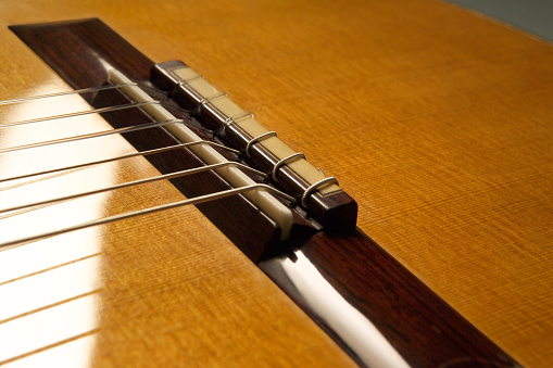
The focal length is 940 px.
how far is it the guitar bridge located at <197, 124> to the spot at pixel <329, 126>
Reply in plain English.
They're about 4.4 cm apart.
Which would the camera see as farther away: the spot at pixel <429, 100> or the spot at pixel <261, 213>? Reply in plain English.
Probably the spot at pixel <429, 100>.
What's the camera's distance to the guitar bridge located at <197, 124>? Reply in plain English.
Close to 28.8 cm.
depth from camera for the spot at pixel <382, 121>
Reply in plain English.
The spot at pixel <382, 121> sits about 31.1 cm away.
